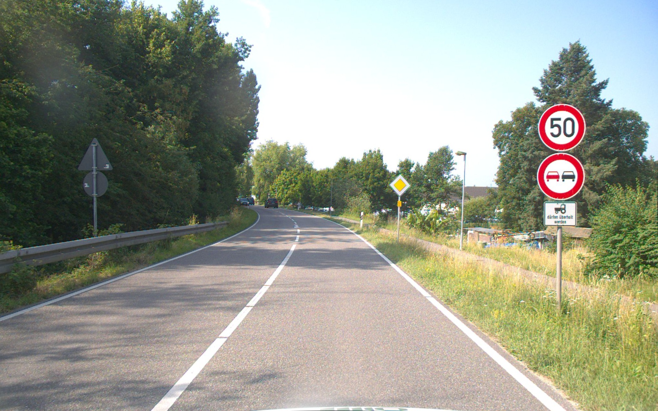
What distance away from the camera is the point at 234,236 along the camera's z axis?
2792 cm

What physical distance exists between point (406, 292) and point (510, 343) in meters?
4.18

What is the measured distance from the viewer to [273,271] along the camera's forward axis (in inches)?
518

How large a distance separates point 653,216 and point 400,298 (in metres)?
8.19

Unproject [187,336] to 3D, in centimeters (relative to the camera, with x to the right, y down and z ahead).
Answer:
(-176, 153, 661)

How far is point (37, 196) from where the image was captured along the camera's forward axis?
64.8ft

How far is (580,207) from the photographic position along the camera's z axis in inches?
292

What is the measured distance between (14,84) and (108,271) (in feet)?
43.8

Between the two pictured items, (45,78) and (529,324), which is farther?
(45,78)

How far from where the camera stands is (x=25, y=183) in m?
17.5

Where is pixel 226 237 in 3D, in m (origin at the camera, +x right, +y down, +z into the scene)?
(-5.09, 1.58, 25.94)

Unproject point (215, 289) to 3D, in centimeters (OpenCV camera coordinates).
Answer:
(-223, 155, 1032)

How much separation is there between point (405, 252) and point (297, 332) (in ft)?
37.3

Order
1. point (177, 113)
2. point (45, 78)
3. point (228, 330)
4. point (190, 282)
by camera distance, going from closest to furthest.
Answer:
1. point (228, 330)
2. point (190, 282)
3. point (45, 78)
4. point (177, 113)

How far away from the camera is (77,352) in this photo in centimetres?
590

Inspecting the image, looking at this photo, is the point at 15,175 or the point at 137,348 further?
the point at 15,175

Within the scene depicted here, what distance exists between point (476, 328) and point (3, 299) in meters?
6.75

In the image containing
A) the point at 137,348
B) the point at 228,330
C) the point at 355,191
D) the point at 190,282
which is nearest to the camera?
the point at 137,348

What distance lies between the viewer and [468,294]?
9.00m

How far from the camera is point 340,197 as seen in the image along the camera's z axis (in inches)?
2975

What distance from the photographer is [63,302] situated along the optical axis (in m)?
8.72

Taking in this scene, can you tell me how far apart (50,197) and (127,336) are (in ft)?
63.8

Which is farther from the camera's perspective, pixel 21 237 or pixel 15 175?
pixel 21 237
